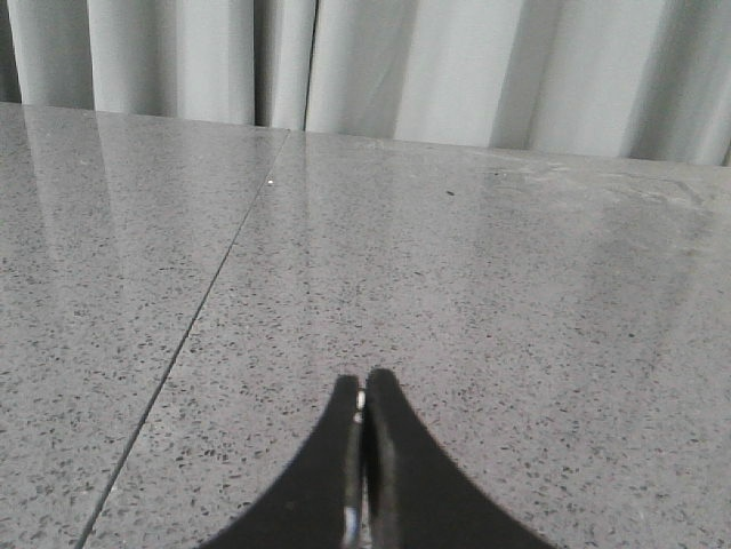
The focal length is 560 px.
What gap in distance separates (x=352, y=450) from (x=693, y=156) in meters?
0.784

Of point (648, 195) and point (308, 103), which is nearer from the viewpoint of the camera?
point (648, 195)

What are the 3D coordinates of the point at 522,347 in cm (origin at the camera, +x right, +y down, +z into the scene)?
(8.4, 4.5, 29.5)

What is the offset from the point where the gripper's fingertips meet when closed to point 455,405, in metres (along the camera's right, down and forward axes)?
(0.038, 0.031, 0.131)

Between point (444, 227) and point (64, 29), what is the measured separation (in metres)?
0.533

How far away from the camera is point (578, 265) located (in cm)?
39.6

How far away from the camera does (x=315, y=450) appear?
8.3cm

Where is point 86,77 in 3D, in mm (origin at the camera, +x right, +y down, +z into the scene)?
(-338, -226, 696)

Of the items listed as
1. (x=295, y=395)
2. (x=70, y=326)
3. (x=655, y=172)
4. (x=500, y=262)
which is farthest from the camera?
(x=655, y=172)

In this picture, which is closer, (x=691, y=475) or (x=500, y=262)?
(x=691, y=475)

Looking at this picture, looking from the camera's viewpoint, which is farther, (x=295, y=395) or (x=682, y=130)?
(x=682, y=130)

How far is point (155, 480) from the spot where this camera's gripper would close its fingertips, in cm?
11.9

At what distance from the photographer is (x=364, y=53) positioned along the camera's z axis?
668 millimetres

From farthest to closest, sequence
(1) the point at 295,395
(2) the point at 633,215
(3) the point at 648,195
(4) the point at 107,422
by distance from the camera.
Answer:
1. (3) the point at 648,195
2. (2) the point at 633,215
3. (1) the point at 295,395
4. (4) the point at 107,422

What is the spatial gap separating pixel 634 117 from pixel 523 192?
25.6cm

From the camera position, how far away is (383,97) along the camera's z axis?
0.707 m

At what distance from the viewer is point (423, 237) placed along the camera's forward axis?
417 millimetres

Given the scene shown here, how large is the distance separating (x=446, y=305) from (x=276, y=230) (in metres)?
0.142

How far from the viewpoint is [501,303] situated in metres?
0.336

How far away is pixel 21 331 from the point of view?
0.878 ft

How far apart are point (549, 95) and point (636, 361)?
1.664 feet

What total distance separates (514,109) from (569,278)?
389mm

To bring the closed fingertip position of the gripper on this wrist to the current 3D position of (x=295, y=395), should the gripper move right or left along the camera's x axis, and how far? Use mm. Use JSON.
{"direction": "left", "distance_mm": 32}

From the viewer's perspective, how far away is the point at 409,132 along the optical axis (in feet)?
2.401

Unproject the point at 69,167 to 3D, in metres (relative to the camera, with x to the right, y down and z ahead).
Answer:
(-0.248, -0.079, 0.480)

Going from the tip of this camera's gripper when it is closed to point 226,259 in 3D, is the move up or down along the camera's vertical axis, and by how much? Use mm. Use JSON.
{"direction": "up", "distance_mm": 33}

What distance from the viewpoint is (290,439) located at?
0.220 m
